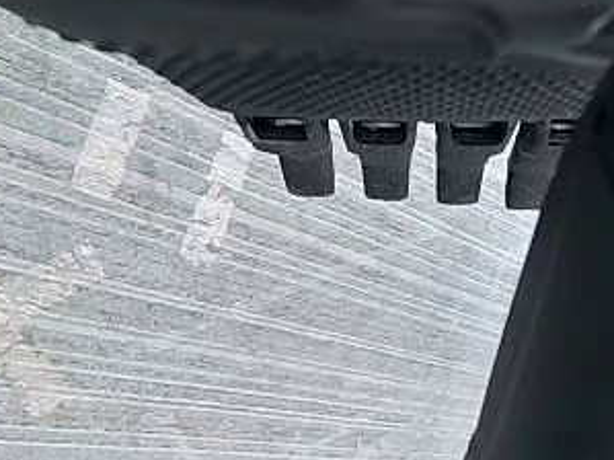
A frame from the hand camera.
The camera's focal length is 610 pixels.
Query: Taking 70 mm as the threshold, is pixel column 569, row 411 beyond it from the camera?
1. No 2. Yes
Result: 1.
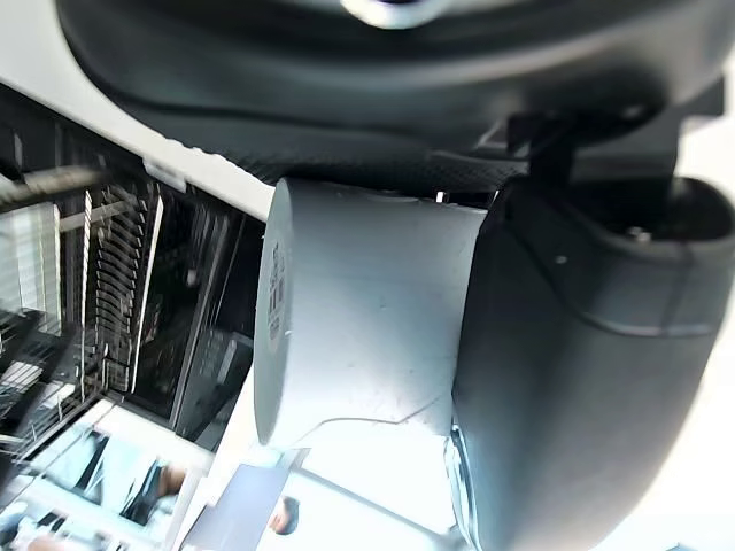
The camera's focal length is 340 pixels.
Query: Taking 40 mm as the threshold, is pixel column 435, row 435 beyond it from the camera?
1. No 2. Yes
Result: 2.
